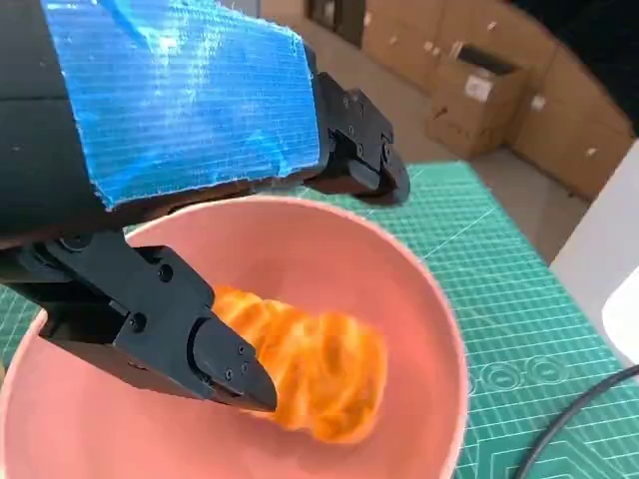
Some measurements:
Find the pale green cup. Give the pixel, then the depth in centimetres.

pale green cup not visible

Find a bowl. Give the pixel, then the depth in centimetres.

column 439, row 319, 20 cm

